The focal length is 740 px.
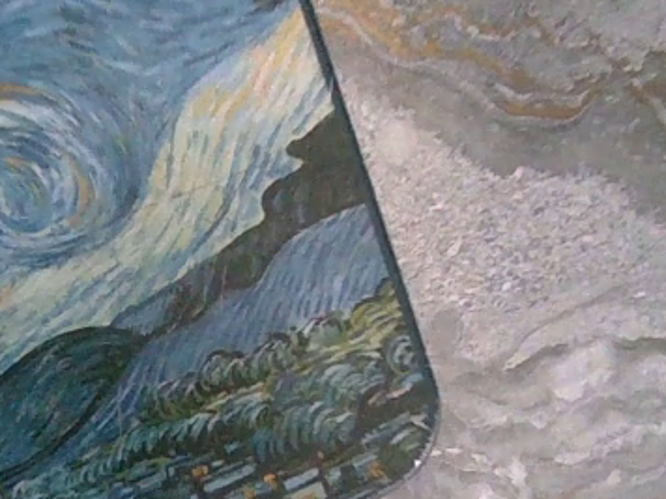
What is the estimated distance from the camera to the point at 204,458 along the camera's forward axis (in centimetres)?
11.4

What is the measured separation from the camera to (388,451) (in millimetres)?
126

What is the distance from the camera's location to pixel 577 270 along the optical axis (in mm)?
231

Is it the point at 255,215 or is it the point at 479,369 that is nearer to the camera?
the point at 255,215

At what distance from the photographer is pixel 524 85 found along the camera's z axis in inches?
8.78

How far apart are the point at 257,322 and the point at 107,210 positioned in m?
0.03

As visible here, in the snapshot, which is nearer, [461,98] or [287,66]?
[287,66]

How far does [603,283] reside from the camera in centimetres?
23.4

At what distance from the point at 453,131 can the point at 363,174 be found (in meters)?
0.10

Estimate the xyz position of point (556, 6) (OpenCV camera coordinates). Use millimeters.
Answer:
(63, -69, 227)

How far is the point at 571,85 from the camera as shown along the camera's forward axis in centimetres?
22.9

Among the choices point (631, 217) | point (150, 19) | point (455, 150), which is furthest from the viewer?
point (631, 217)

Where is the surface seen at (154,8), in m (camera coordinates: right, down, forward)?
(-0.027, -0.036, 0.110)

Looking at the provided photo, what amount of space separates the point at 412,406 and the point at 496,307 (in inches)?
3.93

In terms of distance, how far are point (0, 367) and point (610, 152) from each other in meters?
0.19

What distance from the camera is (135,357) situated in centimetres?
11.0

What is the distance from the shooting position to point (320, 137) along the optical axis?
120 millimetres

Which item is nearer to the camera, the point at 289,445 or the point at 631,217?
the point at 289,445

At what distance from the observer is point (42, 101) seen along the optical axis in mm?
105

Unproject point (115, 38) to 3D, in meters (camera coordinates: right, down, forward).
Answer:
(-0.032, -0.031, 0.108)

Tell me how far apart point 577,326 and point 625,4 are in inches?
3.80

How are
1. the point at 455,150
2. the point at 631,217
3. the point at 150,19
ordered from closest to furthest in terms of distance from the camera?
the point at 150,19
the point at 455,150
the point at 631,217

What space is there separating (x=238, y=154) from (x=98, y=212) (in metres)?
0.02
